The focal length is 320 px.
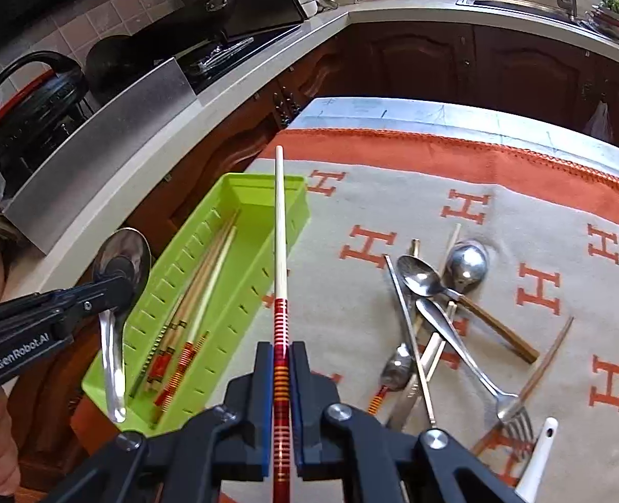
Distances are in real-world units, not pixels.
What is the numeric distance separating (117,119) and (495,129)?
54.2 centimetres

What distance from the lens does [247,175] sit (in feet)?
1.170

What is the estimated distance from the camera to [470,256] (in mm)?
258

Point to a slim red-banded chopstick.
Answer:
(279, 245)

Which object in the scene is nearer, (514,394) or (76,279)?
(514,394)

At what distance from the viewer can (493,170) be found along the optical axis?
0.319 m

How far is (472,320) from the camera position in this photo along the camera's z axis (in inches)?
8.99

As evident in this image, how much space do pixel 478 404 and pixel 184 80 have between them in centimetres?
57.0

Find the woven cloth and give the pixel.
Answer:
(555, 323)

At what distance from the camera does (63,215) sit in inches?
12.55

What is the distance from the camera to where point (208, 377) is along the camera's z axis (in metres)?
0.237

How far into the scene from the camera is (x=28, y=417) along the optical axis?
0.854 ft

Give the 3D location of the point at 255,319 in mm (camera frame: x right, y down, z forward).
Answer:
(-50, 63, 284)

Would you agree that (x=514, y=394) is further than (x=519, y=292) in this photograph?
No

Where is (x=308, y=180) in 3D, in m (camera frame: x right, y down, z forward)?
(-0.001, -0.090, 0.390)

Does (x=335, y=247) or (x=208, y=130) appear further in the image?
(x=208, y=130)

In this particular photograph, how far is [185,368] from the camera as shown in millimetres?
257

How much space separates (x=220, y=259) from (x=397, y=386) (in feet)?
0.742

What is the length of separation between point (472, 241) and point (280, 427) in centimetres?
25.2
